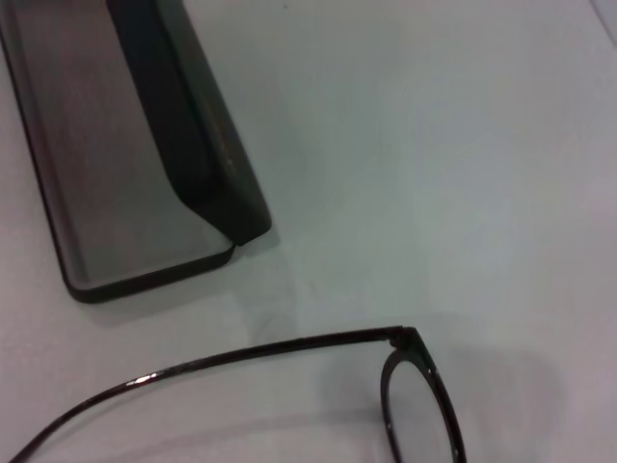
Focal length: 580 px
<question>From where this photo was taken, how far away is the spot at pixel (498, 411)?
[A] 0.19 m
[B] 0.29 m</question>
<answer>B</answer>
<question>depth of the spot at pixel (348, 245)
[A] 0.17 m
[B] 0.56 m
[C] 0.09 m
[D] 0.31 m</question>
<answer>D</answer>
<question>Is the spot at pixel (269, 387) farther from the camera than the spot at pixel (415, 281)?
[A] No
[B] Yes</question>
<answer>A</answer>
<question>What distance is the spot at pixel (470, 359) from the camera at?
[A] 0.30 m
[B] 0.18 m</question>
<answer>A</answer>
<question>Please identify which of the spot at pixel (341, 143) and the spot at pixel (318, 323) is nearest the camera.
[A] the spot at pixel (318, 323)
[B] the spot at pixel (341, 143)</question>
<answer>A</answer>
